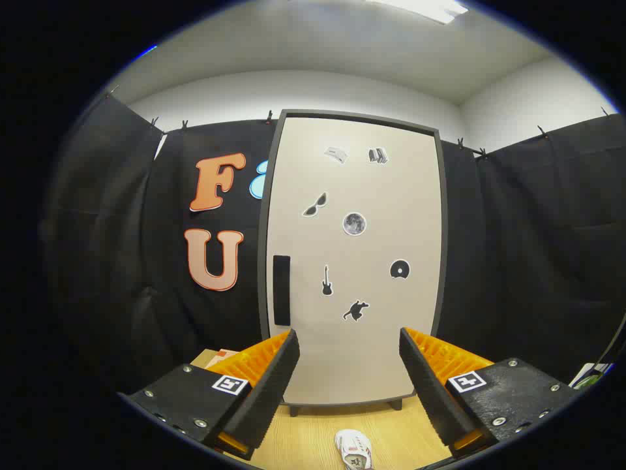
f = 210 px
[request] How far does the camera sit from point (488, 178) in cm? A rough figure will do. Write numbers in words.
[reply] Ninety-four centimetres
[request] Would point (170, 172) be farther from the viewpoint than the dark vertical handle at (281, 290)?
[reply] Yep
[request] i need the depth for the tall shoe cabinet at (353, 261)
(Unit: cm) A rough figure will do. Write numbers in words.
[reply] Thirty-six centimetres
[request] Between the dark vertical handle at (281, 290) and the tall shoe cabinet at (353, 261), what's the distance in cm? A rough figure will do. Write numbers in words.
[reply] Thirteen centimetres
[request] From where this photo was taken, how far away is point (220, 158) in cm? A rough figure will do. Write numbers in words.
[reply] Ninety-four centimetres
